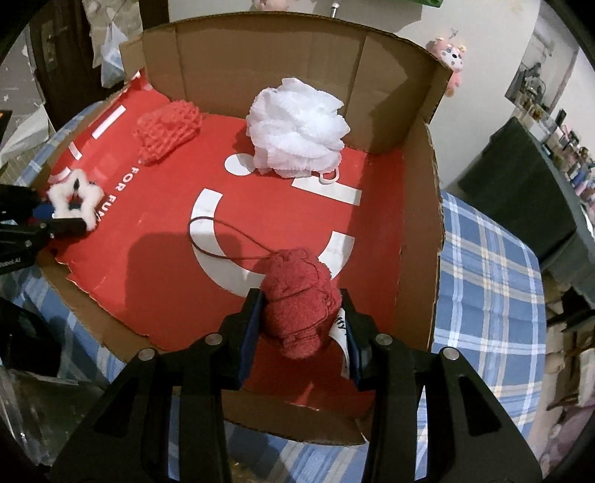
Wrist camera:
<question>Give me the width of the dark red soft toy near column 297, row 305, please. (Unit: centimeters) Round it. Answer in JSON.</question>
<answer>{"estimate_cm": 4}</answer>
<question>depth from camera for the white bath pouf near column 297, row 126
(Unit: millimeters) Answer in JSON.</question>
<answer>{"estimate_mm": 168}</answer>
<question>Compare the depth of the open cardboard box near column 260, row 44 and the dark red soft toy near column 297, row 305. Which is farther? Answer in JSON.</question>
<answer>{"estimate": "open cardboard box"}</answer>
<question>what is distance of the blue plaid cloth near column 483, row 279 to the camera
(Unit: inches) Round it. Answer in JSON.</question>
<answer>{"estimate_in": 7}</answer>
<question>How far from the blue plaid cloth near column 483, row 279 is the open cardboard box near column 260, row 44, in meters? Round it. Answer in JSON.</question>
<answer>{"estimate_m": 0.33}</answer>
